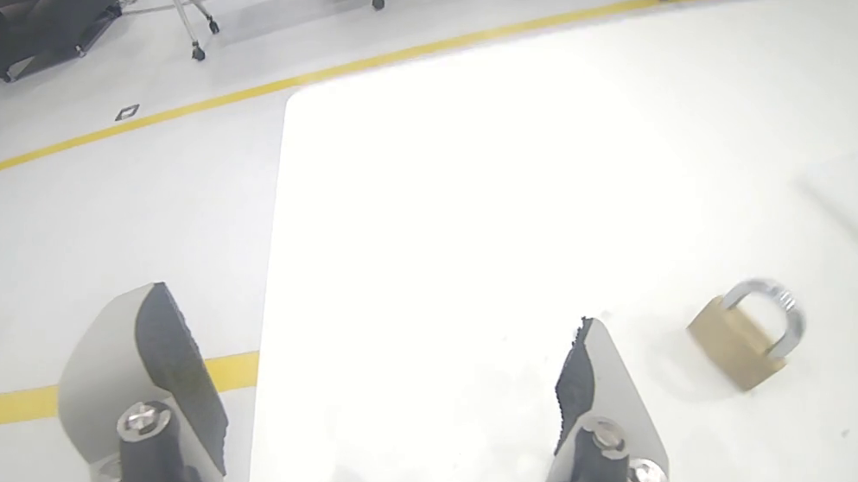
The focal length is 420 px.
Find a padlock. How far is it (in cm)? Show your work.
Pixel: (746, 343)
Edges: (723, 295), (784, 366)
Size in pixels = √((784 - 723)² + (366 - 295)²) = 94 px
Actual size ≈ 4.1 cm
Depth = focal length × actual size / size in pixels = 420 × 4.1 / 94 = 18.3 cm
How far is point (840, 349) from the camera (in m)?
0.210
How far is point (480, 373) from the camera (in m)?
0.242
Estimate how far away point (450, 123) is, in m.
0.373
